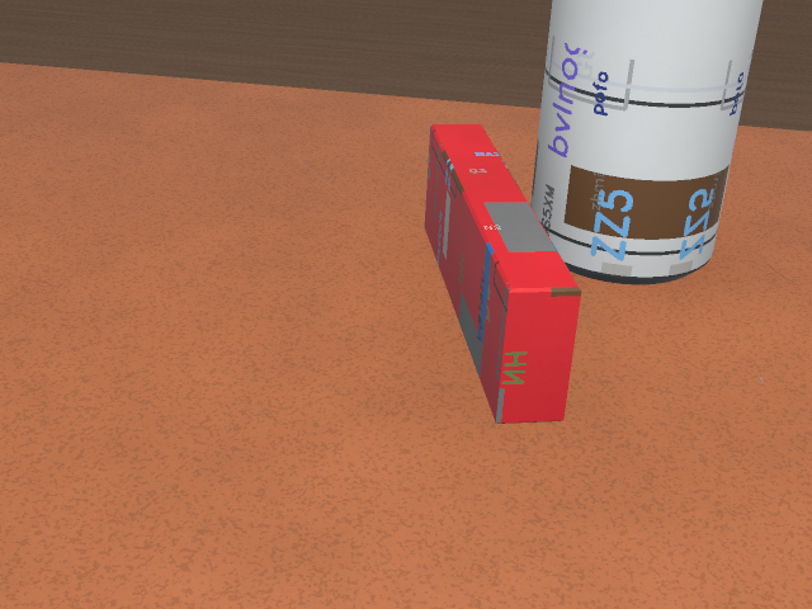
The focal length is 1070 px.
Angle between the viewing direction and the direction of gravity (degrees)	62 deg
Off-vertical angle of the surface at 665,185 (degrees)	0 deg
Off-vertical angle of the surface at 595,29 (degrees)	0 deg
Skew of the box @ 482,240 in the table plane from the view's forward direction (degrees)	9 deg
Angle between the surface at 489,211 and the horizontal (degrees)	0 deg
